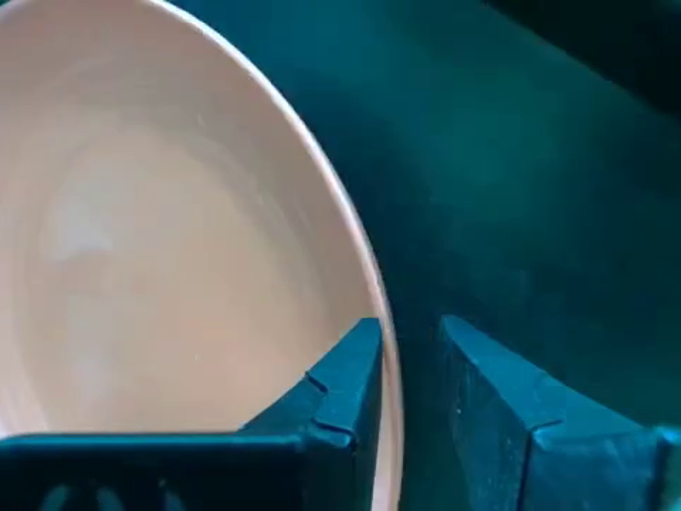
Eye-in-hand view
Query: Estimate how far from the lens the spot at pixel column 444, row 31 is. Round it. Say it as you would aloud.
Result: thirteen centimetres
Query: The spot at pixel column 444, row 31 and the spot at pixel column 528, row 436: distance? Round it. Say it as you would aloud.
Result: eleven centimetres
Query: Not the pixel distance, the real one: how far is the spot at pixel column 280, row 247 from the spot at pixel column 412, row 433? Round it. Say it as you would aloud.
Result: eight centimetres
Query: If I'm looking through this camera, how far away is the spot at pixel column 528, row 436? Round it. Say it as you would aloud.
Result: six centimetres
Query: How far is the spot at pixel column 199, row 332 from where the picture was taken? Round it. Say it as you would aloud.
Result: eighteen centimetres
Query: What's the distance to the spot at pixel column 80, row 310 from the camera position? Round it. Say it as you would aloud.
Result: twenty-one centimetres
Query: Calculate the distance from the spot at pixel column 156, row 111 to the spot at pixel column 199, row 332. Round it. Say it as you would aloud.
Result: eight centimetres
Query: How far away from the viewer does the spot at pixel column 412, row 433 sit? Round it. Say it as you would aloud.
Result: fifteen centimetres
